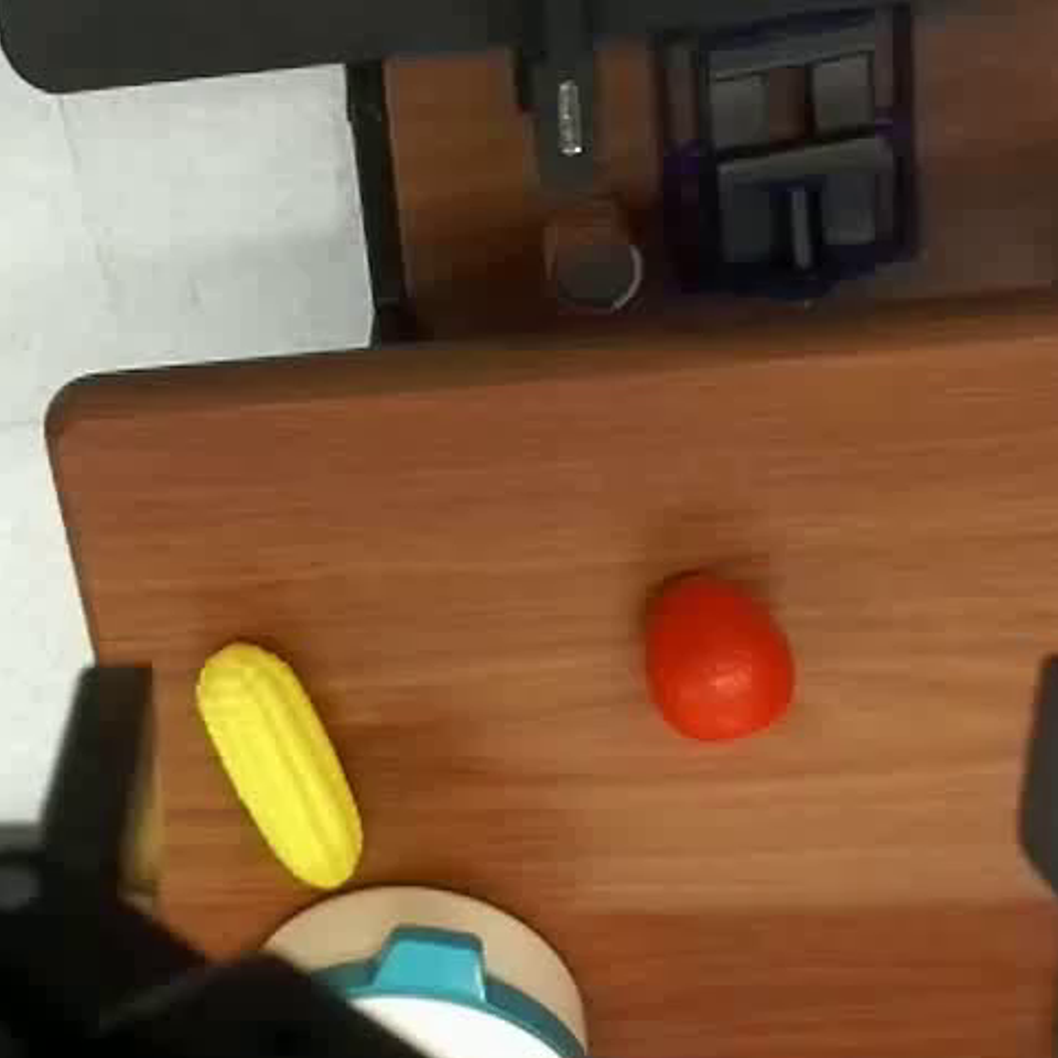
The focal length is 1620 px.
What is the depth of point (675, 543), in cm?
47.3
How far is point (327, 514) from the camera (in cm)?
47.8
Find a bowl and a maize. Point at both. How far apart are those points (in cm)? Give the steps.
Bowl: at (521, 966), depth ≈ 52.3 cm
Maize: at (283, 768), depth ≈ 48.8 cm
Gap in the image plane ≈ 10.3 cm
Depth gap = 52.3 - 48.8 = 3.5 cm
Straight-line distance = √(gap in the image plane² + depth gap²) = √(10.3² + 3.5²) = 10.9 cm
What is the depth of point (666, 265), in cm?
112.1
